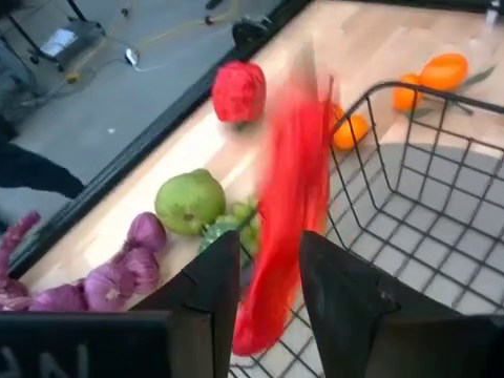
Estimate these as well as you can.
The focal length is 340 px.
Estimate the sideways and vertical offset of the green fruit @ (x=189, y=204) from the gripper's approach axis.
Left 6.3cm; down 8.6cm
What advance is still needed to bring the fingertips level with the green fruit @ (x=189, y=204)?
25.5cm
